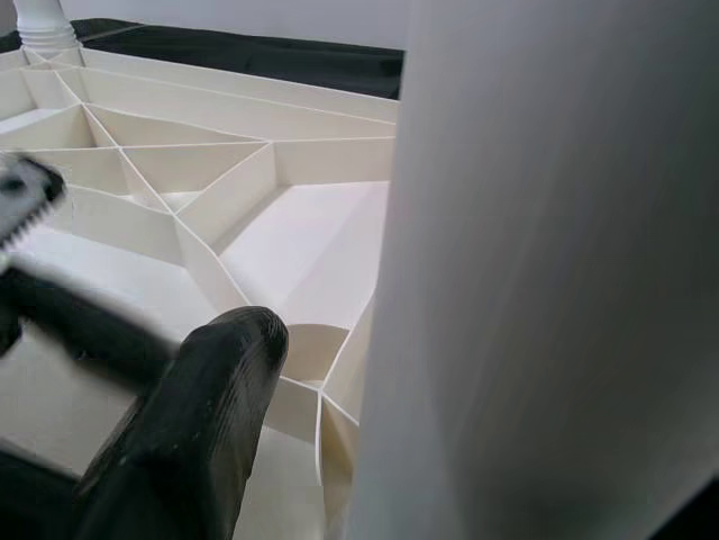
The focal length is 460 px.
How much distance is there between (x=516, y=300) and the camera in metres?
0.054

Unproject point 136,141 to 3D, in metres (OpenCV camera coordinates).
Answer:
(-0.161, -0.086, 0.327)

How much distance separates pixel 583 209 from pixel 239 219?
24.9 centimetres

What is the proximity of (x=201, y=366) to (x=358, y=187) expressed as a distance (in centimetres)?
26.2

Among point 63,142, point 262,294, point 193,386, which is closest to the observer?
point 193,386

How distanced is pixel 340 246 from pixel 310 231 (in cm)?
2.4

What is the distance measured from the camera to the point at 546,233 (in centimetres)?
5.0

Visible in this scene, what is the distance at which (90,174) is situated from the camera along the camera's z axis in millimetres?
280

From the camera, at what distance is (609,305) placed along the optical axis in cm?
4.8

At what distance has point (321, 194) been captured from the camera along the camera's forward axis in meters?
0.311

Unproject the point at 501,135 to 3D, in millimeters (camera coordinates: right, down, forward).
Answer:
(21, -18, 67)

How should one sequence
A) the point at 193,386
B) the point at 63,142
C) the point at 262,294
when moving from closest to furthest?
the point at 193,386
the point at 262,294
the point at 63,142

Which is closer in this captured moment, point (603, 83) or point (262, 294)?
point (603, 83)

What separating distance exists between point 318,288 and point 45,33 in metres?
0.403

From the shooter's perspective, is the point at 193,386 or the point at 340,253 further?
the point at 340,253

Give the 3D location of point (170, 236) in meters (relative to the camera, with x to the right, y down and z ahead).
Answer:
(-0.097, -0.012, 0.232)

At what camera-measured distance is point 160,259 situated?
0.790ft

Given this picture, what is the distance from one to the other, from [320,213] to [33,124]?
20.8 centimetres

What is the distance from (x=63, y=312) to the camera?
0.424ft

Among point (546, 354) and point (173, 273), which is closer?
point (546, 354)

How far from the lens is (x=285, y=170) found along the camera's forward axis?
311 mm

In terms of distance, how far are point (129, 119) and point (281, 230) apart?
155 mm

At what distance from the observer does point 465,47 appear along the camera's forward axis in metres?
0.073
